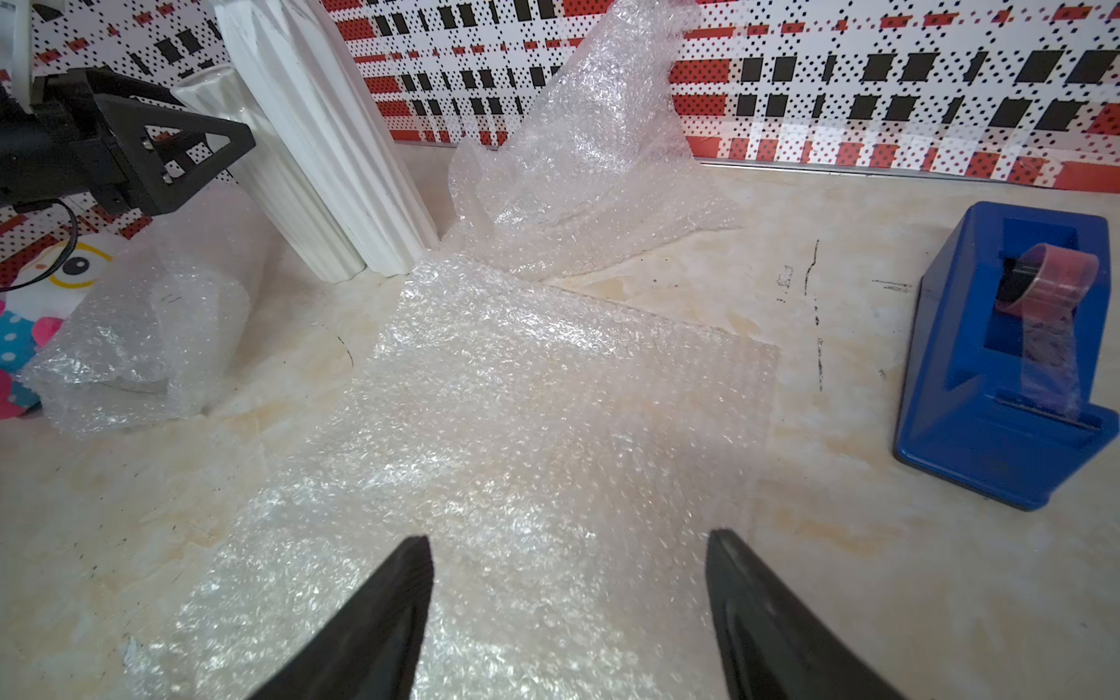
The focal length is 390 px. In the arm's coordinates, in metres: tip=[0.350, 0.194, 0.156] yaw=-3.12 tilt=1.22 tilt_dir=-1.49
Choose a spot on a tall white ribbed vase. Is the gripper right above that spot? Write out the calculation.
Tall white ribbed vase: pixel (293, 62)
Where the gripper would land: (614, 654)
Gap right in the picture ≈ -0.187 m
Gap up in the picture ≈ 0.295 m
Picture right, in the arm's axes = (cos(yaw), sin(yaw)) = (cos(-3.12), sin(-3.12)) = (-1.000, -0.022)
Picture up, in the arm's axes = (-sin(yaw), cos(yaw)) = (0.022, -1.000)
Move = gap right × picture right + gap up × picture up = -0.187 × (-1.000, -0.022) + 0.295 × (0.022, -1.000) = (0.193, -0.291) m
New position = tip + move = (0.350, 0.194) + (0.193, -0.291) = (0.543, -0.097) m
Length of the move = √(0.193² + (-0.291)²) = 0.349 m
Lined up (within 0.02 m)? 0.349 ≥ 0.02, so no
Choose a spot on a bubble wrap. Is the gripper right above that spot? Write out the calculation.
Bubble wrap: pixel (592, 185)
Where the gripper would land: (614, 654)
Gap right in the picture ≈ 0.010 m, ignoring height (the point only appears left of the landing spot because of the viewpoint)
Gap up in the picture ≈ 0.379 m
Picture right, in the arm's axes = (cos(yaw), sin(yaw)) = (cos(-3.12), sin(-3.12)) = (-1.000, -0.022)
Picture up, in the arm's axes = (-sin(yaw), cos(yaw)) = (0.022, -1.000)
Move = gap right × picture right + gap up × picture up = 0.010 × (-1.000, -0.022) + 0.379 × (0.022, -1.000) = (-0.002, -0.379) m
New position = tip + move = (0.350, 0.194) + (-0.002, -0.379) = (0.348, -0.185) m
Length of the move = √((-0.002)² + (-0.379)²) = 0.379 m
Lined up (within 0.02 m)? 0.379 ≥ 0.02, so no
